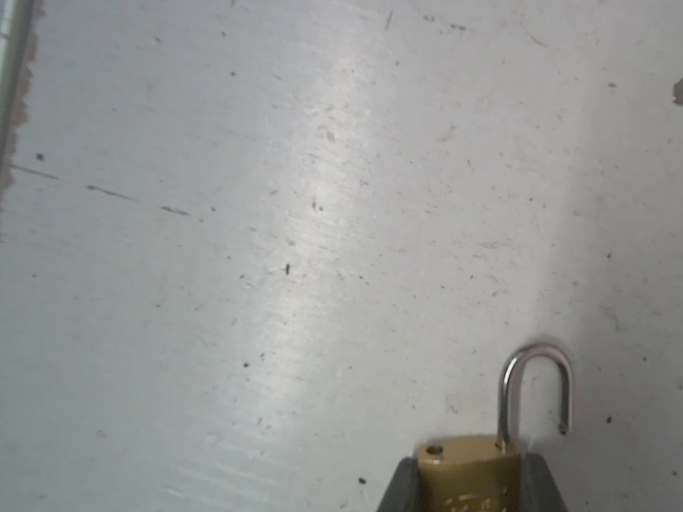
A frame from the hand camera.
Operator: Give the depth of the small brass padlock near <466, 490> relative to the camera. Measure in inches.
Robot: 3.0 inches.
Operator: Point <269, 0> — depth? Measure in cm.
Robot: 10.3 centimeters.
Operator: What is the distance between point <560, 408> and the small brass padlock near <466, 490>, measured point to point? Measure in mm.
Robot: 31 millimeters.
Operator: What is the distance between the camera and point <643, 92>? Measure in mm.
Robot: 77 millimeters.
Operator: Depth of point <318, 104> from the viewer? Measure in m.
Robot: 0.100 meters.
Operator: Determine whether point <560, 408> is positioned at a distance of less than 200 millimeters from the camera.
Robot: Yes.
